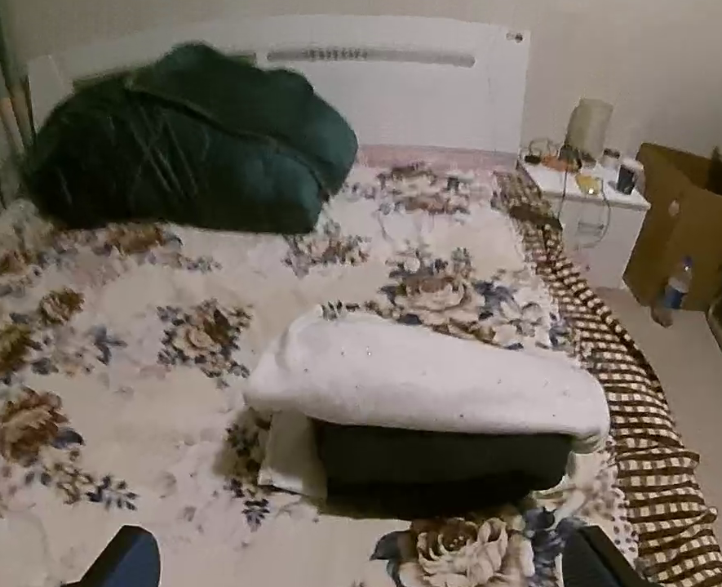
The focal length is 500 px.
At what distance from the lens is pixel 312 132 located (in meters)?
1.33

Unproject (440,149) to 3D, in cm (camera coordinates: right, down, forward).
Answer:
(28.3, -52.3, 172.7)

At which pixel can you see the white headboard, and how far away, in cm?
(436, 67), 158.4 cm

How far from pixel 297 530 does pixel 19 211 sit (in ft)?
4.50

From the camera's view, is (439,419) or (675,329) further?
(675,329)

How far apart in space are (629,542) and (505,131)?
1.49m

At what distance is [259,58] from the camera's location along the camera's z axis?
1544 mm

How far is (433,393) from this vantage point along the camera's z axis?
0.58 metres

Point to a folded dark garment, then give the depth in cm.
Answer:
(436, 463), 57.7 cm

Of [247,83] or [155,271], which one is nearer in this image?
[155,271]

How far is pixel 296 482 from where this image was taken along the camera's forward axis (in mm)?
660

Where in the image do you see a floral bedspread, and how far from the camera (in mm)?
(45,402), 753 mm

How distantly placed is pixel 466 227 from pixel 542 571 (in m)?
0.90

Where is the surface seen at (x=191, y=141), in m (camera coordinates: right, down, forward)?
(-0.426, -0.402, 1.186)

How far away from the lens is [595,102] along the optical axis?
5.476 ft

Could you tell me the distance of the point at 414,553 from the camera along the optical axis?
588mm

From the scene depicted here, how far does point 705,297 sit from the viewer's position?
5.840 feet

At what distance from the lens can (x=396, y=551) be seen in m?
0.59

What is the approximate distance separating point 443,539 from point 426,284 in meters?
0.58

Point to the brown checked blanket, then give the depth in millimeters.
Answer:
(657, 451), 709 millimeters

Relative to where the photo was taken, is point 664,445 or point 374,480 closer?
point 374,480
